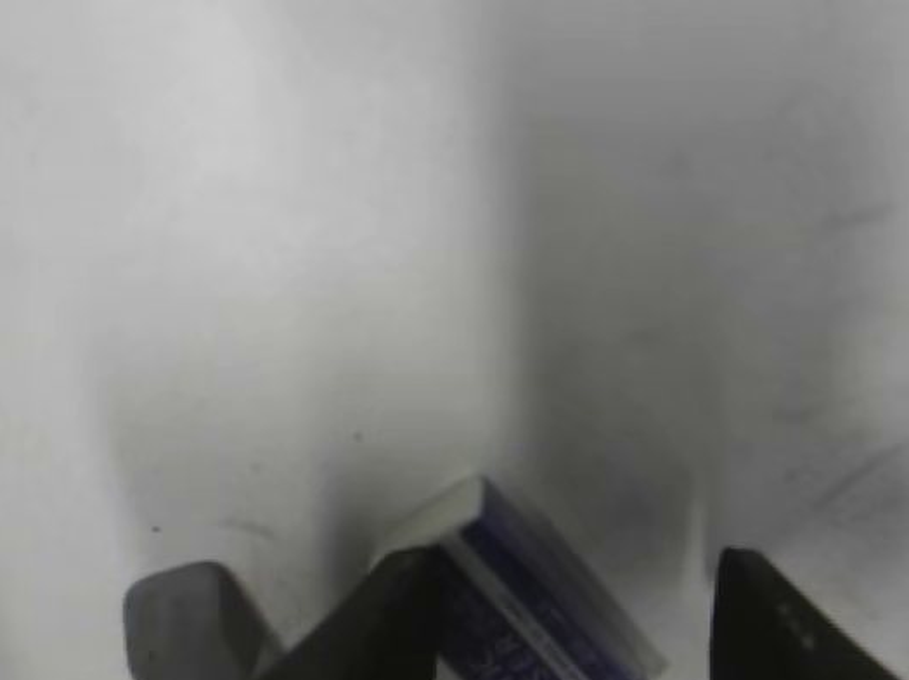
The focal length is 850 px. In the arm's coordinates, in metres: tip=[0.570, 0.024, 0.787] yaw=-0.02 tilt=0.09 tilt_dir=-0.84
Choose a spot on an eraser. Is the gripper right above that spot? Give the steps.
Eraser: pixel (542, 649)
Where the gripper would land: (566, 608)
Offset right in the image ~ -0.003 m
Offset up in the image ~ -0.007 m
Image right, in the arm's axes = (cos(yaw), sin(yaw)) = (cos(-0.02), sin(-0.02)) = (1.000, -0.020)
Image up, in the arm's axes = (-sin(yaw), cos(yaw)) = (0.020, 1.000)
Move = offset right * image right + offset up * image up = -0.003 * (1.000, -0.020) + (-0.007) * (0.020, 1.000) = (-0.003, -0.007) m
Goal = tip + move = (0.570, 0.024) + (-0.003, -0.007) = (0.567, 0.017) m
Length of the move = sqrt((-0.003)**2 + (-0.007)**2) = 0.008 m
Lined up (within 0.02 m)? 0.008 < 0.02, so yes
